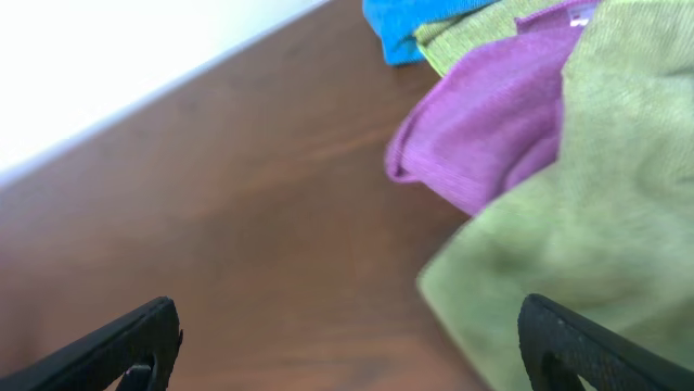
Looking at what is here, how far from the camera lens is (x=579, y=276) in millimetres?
170

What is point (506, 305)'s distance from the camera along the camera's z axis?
0.182 m

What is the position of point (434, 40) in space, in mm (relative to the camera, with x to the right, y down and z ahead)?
(84, -142, 325)

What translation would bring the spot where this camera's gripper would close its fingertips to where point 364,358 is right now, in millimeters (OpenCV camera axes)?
(13, 67, 122)

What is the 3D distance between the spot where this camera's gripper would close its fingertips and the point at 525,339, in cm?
4.9

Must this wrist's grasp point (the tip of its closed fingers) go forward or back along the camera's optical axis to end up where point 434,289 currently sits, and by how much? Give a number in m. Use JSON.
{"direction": "forward", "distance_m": 0.111}

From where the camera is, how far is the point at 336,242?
276mm

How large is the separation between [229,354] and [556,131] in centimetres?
27.2

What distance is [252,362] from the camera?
249 millimetres

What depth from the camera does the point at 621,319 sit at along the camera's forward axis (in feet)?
0.524

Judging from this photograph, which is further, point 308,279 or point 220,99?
point 220,99

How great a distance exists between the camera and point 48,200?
59.2cm

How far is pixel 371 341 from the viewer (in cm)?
22.1

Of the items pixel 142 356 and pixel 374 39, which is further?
pixel 374 39

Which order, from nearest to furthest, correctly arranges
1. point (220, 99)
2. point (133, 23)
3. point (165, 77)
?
point (220, 99), point (133, 23), point (165, 77)

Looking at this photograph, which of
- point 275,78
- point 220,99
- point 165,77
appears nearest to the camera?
point 275,78

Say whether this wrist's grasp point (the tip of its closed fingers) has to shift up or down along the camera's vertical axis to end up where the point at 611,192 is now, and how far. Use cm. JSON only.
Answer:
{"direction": "up", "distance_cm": 3.5}

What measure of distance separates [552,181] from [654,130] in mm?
50

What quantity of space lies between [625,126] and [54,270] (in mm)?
596

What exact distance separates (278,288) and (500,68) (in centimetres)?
23.2

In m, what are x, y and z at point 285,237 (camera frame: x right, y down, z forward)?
(-0.050, 0.037, 0.303)

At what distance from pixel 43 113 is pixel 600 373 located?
2.991 ft

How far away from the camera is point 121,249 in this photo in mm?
405

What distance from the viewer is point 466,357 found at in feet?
0.632

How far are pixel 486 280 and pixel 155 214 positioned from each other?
37.6 centimetres

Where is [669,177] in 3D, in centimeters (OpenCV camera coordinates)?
(16.0, -0.8, 17.2)

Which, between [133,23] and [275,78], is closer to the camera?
[275,78]
